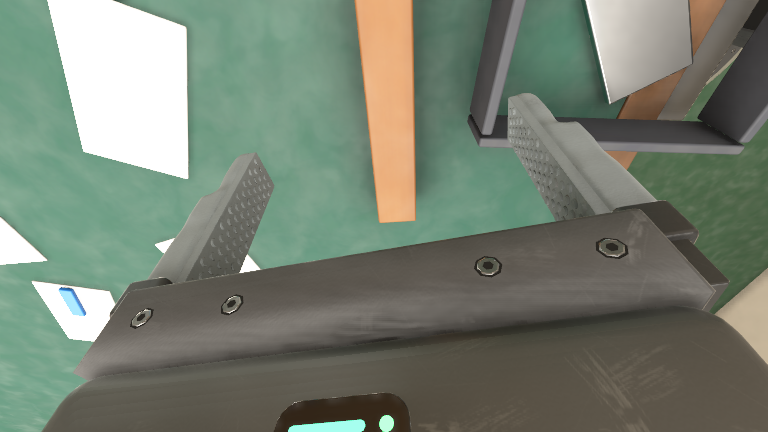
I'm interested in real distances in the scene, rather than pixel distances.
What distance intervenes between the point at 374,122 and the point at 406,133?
26mm

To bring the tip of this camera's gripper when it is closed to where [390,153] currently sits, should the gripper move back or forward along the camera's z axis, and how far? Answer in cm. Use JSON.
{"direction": "forward", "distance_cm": 12.1}

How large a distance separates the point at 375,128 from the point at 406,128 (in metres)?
0.024

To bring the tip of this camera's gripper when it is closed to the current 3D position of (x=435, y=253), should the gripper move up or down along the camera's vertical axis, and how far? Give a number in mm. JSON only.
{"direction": "down", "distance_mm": 39}

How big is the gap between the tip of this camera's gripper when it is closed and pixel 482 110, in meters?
0.123

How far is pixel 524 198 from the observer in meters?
0.345

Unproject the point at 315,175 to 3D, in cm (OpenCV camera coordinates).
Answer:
(-6.7, -4.0, 32.6)

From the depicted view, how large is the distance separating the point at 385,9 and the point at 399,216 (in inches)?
6.60

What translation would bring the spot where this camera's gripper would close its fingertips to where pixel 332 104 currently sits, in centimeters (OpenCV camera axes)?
(-4.2, -6.2, 13.1)

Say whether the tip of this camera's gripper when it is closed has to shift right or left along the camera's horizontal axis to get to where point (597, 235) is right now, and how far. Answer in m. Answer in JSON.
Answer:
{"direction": "right", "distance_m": 0.040}

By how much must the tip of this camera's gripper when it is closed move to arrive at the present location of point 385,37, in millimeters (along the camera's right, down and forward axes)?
(3, -84, 67)

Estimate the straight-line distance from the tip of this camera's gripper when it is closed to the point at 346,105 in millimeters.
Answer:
149

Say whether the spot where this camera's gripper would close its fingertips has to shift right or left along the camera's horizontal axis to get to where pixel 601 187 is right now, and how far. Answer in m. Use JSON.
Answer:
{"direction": "right", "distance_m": 0.057}

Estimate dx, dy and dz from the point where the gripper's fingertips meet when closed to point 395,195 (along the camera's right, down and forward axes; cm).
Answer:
(1.2, 1.3, 14.8)

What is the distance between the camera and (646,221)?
0.195 ft

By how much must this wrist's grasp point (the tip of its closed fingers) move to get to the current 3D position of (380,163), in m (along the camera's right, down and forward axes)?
(-0.001, -0.012, 0.127)

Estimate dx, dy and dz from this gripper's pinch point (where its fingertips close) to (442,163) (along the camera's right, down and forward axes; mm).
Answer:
(57, -18, 169)

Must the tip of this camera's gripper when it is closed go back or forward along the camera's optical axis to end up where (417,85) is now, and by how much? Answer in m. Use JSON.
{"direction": "forward", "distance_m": 0.122}

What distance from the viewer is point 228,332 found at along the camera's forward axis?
0.062 metres

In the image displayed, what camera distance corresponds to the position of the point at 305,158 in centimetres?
31.4
